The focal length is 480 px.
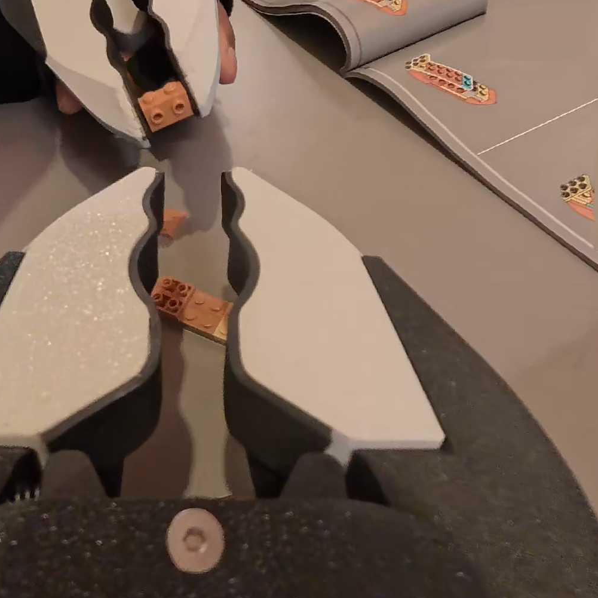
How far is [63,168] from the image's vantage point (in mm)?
255

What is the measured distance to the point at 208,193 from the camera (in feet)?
0.796

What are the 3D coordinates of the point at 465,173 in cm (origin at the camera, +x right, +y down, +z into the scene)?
(7.7, -6.3, 24.6)

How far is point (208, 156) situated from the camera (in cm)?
25.7

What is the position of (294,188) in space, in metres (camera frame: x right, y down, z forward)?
(-0.003, -0.057, 0.244)

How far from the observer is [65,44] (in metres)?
0.154

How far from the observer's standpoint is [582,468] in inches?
7.15

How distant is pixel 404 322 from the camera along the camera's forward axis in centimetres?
8.9

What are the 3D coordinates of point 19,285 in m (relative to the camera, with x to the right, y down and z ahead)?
(-0.050, -0.002, 0.079)

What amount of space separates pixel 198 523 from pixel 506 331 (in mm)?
172

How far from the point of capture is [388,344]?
84 millimetres

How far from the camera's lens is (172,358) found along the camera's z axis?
197 mm

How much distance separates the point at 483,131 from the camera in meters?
0.253
